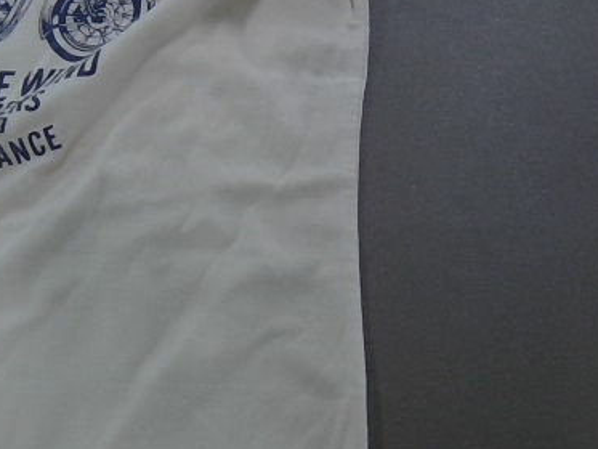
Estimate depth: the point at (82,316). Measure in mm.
275 mm.
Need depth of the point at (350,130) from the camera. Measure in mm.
Approximately 297 mm.
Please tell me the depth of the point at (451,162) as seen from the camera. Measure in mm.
Estimated at 289 mm.
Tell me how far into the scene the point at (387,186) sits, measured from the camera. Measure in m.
I'd say 0.287 m.
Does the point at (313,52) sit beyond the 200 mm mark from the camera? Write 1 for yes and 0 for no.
1
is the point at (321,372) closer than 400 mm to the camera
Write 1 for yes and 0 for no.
1
